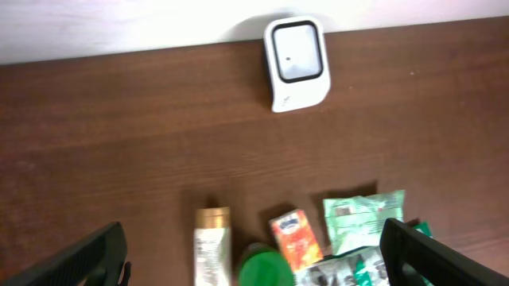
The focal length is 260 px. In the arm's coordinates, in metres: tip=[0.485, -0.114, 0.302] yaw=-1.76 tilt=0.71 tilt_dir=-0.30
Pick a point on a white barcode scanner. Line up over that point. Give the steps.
White barcode scanner: pixel (296, 52)
Going straight down, the gripper lands at: (233, 216)
Gap right in the image ≈ 0.082 m
Gap up in the image ≈ 0.237 m
Image right, in the arm's axes = (cos(yaw), sin(yaw)) = (cos(-1.76), sin(-1.76)) = (-0.188, -0.982)
Image up, in the arm's axes = (-sin(yaw), cos(yaw)) = (0.982, -0.188)
Move = gap right × image right + gap up × image up = 0.082 × (-0.188, -0.982) + 0.237 × (0.982, -0.188) = (0.217, -0.125) m
New position = tip + move = (0.485, -0.114) + (0.217, -0.125) = (0.702, -0.239) m
Length of the move = √(0.217² + (-0.125)²) = 0.250 m
Lined up before moving (within 0.02 m)? 0.250 ≥ 0.02, so no
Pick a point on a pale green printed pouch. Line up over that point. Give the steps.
Pale green printed pouch: pixel (358, 214)
Going straight down, the gripper lands at: (233, 216)
Gap right in the image ≈ 0.185 m
Gap up in the image ≈ 0.005 m
Image right, in the arm's axes = (cos(yaw), sin(yaw)) = (cos(-1.76), sin(-1.76)) = (-0.188, -0.982)
Image up, in the arm's axes = (-sin(yaw), cos(yaw)) = (0.982, -0.188)
Move = gap right × image right + gap up × image up = 0.185 × (-0.188, -0.982) + 0.005 × (0.982, -0.188) = (-0.030, -0.183) m
New position = tip + move = (0.485, -0.114) + (-0.030, -0.183) = (0.455, -0.297) m
Length of the move = √((-0.030)² + (-0.183)²) = 0.185 m
Lined up before moving (within 0.02 m)? 0.185 ≥ 0.02, so no
